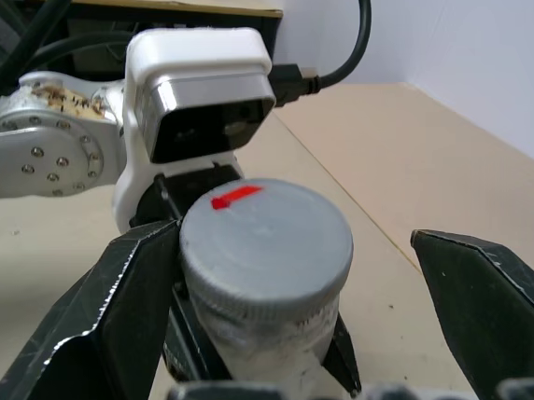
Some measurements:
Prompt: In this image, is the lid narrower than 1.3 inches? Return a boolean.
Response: false

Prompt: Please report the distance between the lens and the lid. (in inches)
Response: 3.6 inches

